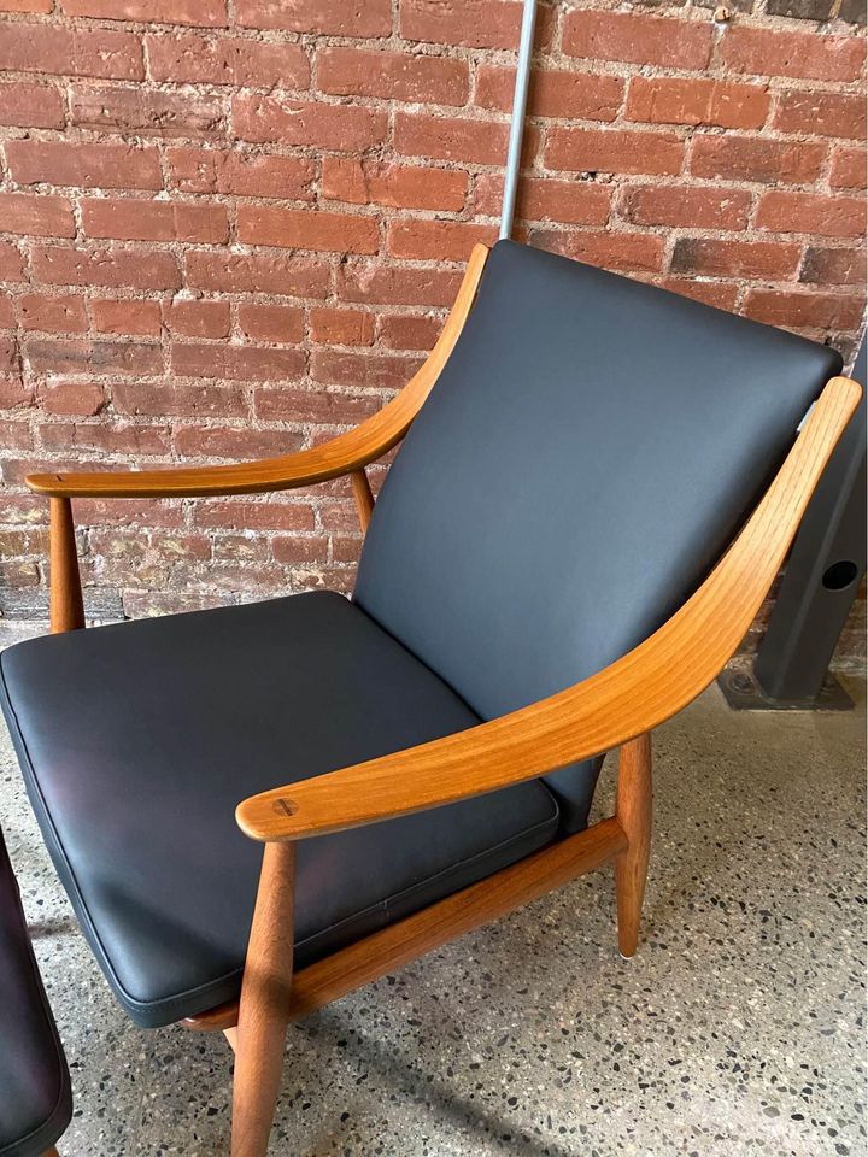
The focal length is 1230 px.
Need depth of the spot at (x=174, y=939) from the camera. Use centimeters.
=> about 109 centimeters
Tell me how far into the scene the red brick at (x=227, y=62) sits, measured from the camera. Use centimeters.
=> about 156 centimeters
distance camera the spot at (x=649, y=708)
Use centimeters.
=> about 112 centimeters
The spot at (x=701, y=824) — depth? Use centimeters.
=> about 171 centimeters
